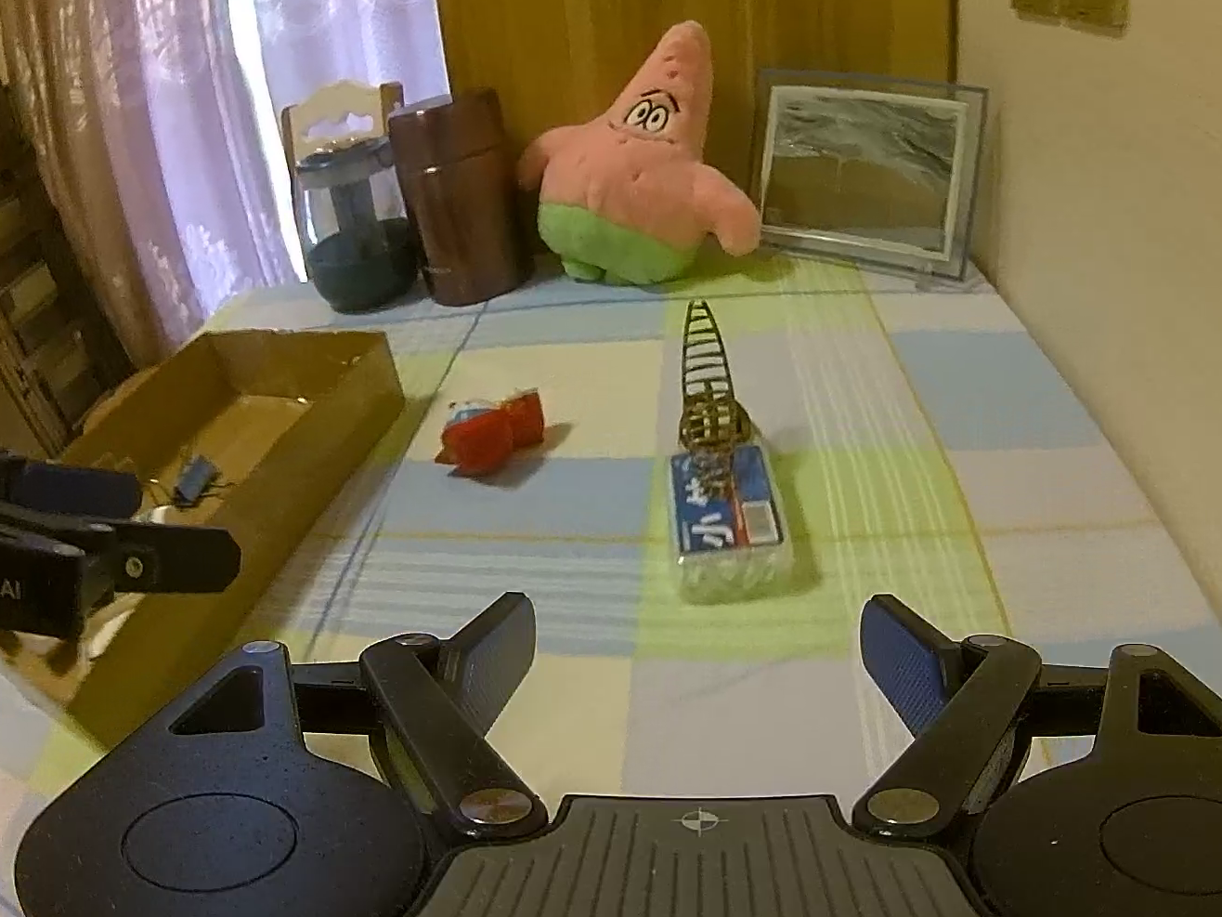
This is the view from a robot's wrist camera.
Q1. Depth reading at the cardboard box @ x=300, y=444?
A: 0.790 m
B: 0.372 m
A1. B

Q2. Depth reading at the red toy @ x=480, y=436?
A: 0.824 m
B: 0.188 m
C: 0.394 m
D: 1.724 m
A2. C

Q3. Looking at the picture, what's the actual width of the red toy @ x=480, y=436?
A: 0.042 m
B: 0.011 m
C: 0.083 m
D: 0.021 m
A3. A

